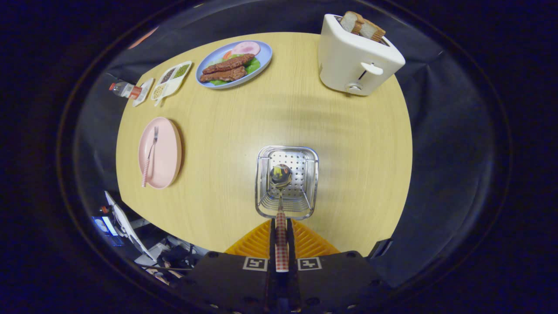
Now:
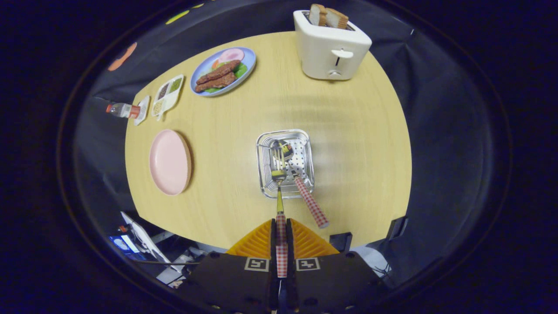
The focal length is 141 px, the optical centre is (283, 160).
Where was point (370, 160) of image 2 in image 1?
[368, 181]
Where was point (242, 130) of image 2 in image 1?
[241, 131]
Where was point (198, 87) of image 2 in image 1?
[203, 77]
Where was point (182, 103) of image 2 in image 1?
[183, 91]
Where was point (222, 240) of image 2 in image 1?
[203, 240]
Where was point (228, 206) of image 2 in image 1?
[214, 208]
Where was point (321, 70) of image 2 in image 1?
[341, 81]
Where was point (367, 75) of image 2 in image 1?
[383, 92]
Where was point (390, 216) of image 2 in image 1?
[376, 236]
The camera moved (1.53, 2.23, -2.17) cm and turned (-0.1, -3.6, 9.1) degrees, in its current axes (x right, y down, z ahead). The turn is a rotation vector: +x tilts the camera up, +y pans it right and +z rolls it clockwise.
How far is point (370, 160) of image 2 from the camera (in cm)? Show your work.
Same point in image 1: (368, 181)
Lens distortion: too large to triangulate
Estimated depth ≈ 28.4 cm
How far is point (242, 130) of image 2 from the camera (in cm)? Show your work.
Same point in image 1: (241, 131)
Lens distortion: too large to triangulate
Estimated depth ≈ 31.0 cm
